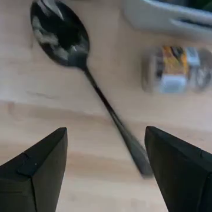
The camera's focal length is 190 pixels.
Input: Need to align with the small jar @ (178, 68): what's my horizontal and vertical correction?
Output: 2.3 inches to the right / 1.2 inches up
Input: Where does the dark spoon @ (61, 35) sit laterally compared with the fingertips?
Output: 1.5 inches to the left
Input: How far is the dark spoon @ (61, 35) from the tool's pointing line, up or down, in the wrist camera image?
Output: 2.1 inches up
Input: How far forward is the dark spoon @ (61, 35), measured from the fingertips along where the gripper points?
Output: 3.3 inches
Input: Along the gripper's pointing direction, how far is the fingertip plane from the small jar @ (178, 68)?
Output: 2.2 inches
